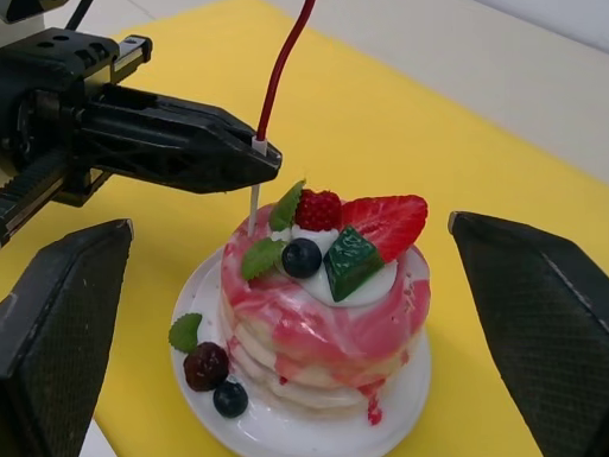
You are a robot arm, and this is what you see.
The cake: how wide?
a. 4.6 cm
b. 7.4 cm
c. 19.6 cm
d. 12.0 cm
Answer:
b.
